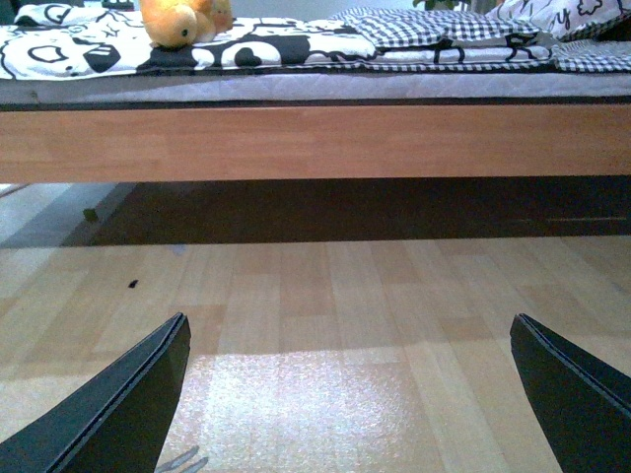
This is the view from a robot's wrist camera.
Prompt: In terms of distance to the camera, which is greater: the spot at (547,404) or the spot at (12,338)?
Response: spot at (12,338)

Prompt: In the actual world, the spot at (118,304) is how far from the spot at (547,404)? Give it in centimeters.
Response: 96.9

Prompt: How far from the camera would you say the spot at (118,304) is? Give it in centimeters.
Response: 90.5

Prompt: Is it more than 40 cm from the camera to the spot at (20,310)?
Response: yes

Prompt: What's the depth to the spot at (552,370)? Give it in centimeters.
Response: 8.5

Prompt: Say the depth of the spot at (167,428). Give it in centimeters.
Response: 8.7

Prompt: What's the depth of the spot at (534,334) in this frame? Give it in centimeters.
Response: 9.1

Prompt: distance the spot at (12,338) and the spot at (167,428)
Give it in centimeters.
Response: 96.0

